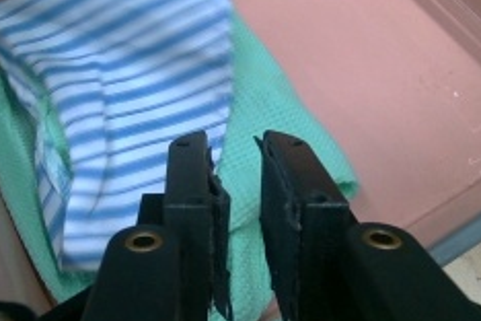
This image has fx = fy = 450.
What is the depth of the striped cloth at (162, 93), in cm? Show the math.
True size ≈ 8.3 cm
Edges: (37, 134), (231, 71)
Size in pixels = √((231 − 37)² + (134 − 71)²) = 204 px
Depth = focal length × true size / size in pixels = 450 × 8.3 / 204 = 18.3 cm
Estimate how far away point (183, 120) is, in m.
0.18
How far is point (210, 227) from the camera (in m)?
0.07
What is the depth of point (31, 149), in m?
0.20
